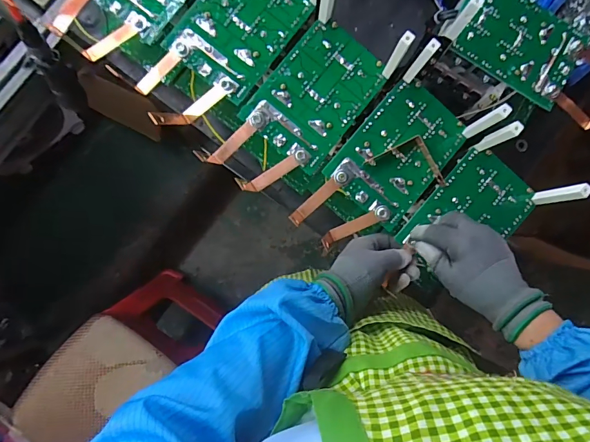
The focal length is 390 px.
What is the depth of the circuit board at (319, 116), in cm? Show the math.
Edge pixels: (405, 33), (262, 190)
Real span ~ 25.5 cm
Span in the image = sqrt((405 - 262)**2 + (190 - 33)**2) = 212 px
Depth = focal length * real span / span in the image = 390 * 25.5 / 212 = 46.9 cm
